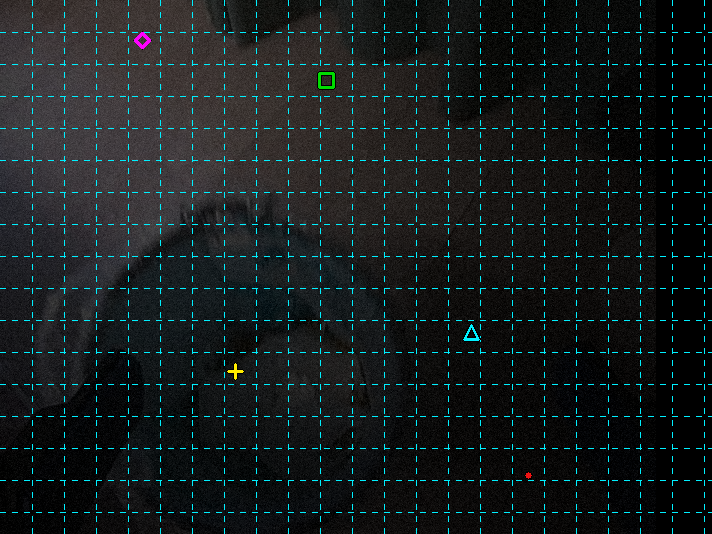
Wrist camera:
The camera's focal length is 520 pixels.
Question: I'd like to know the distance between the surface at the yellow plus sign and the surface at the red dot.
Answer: about 396 mm

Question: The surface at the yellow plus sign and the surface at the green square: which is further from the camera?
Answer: the surface at the green square

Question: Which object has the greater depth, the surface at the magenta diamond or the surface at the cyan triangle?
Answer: the surface at the magenta diamond

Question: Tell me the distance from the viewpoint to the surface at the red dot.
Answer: about 594 mm

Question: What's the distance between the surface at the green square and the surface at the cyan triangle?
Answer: about 470 mm

